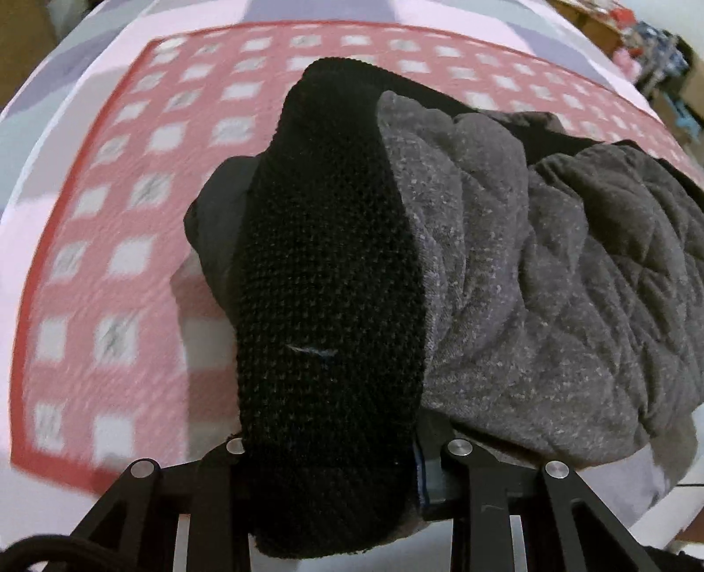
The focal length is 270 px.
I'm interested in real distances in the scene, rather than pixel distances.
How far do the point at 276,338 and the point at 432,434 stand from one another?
0.06 m

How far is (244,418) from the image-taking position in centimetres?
7.8

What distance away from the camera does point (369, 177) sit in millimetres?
99

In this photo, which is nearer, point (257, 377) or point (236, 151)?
point (257, 377)

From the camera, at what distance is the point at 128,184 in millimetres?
192

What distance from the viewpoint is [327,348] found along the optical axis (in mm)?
82

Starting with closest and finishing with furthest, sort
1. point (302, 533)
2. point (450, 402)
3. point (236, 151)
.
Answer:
point (302, 533) → point (450, 402) → point (236, 151)

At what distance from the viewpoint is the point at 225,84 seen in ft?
0.80

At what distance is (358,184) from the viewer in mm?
99

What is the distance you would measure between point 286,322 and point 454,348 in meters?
0.08

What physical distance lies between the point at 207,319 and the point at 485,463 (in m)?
0.17

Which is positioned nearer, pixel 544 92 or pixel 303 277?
pixel 303 277

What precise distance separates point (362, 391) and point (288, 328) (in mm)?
29

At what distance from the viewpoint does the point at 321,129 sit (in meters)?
0.11

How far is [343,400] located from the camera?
0.08 metres

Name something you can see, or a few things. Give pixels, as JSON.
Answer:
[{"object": "red-and-white checked blanket", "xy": [110, 219]}, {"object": "black knit hem band", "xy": [325, 263]}]

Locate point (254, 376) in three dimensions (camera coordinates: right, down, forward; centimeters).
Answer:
(-2.9, 2.6, 8.1)

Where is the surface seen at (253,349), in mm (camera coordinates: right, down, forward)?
(-30, 17, 84)
